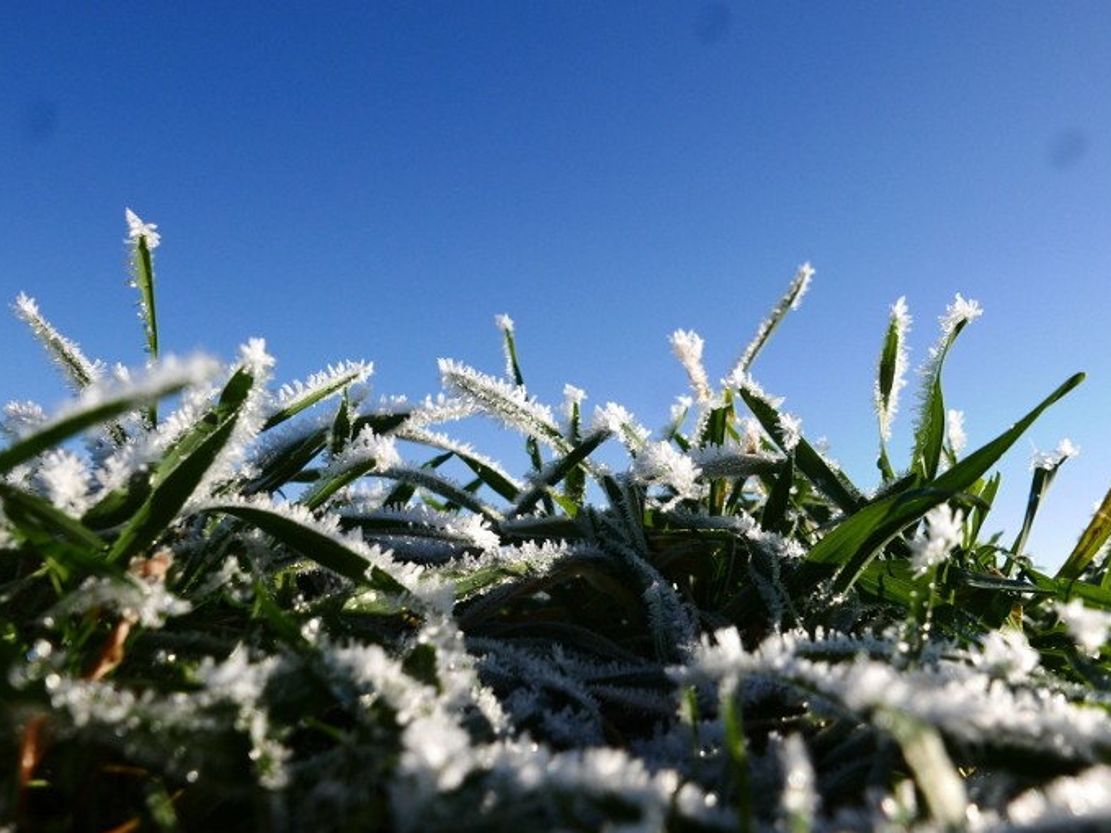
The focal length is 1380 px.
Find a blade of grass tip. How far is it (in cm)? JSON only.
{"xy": [907, 505], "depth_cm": 13.7}
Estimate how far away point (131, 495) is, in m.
0.123
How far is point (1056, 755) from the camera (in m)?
0.098
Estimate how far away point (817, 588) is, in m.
0.145
